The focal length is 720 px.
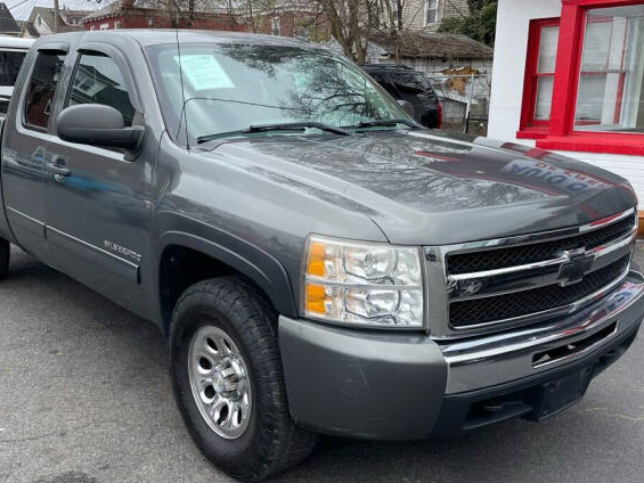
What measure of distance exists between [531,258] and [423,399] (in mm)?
712

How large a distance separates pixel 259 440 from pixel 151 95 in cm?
179

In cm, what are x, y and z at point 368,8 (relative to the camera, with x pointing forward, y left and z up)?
(1987, -126, 634)

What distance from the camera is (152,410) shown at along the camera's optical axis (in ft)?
12.3

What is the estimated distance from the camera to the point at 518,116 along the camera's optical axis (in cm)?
1145

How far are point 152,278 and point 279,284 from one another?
1.02 meters

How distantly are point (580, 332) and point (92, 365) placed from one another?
9.33 feet

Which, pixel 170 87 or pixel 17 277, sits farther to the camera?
pixel 17 277

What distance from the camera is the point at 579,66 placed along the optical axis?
30.5 feet

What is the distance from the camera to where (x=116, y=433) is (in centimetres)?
349

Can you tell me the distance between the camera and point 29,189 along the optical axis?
4.48 m

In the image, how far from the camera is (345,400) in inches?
98.3

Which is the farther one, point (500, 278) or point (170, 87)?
point (170, 87)

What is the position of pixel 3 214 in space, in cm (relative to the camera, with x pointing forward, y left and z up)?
(493, 222, 19)

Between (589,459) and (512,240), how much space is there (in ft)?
4.47

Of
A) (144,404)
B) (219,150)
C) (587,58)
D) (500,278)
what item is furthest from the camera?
(587,58)

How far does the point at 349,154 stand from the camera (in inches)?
129

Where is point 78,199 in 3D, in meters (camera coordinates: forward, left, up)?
(3.92, 1.35, 0.23)

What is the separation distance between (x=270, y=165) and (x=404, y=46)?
19.6m

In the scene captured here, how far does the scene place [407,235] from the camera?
8.16 feet

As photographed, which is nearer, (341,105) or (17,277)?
(341,105)

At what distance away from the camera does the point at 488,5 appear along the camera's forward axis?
32066mm

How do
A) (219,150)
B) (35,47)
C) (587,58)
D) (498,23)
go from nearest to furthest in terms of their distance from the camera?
(219,150)
(35,47)
(587,58)
(498,23)
